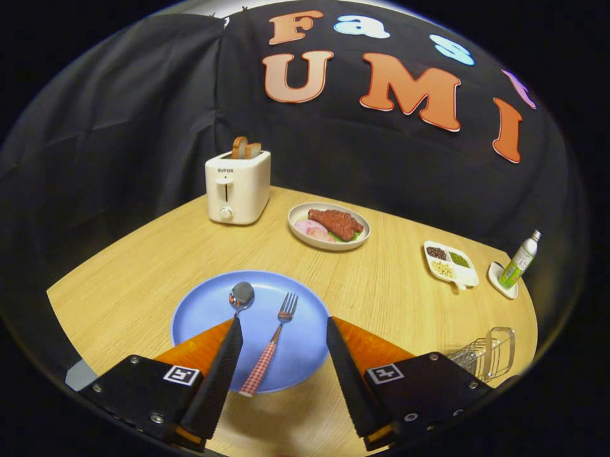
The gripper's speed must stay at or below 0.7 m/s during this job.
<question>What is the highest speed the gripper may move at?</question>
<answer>The gripper may move at up to 0.7 m/s.</answer>
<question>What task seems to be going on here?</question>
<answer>The gripper seems to be setting up or handling items for a meal on the table.</answer>
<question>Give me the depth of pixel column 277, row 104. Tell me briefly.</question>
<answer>The z-distance from the camera to pixel column 277, row 104 is 67.8cm.</answer>
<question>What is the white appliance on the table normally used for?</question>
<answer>Toasting bread</answer>
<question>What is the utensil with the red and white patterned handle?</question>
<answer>A fork</answer>
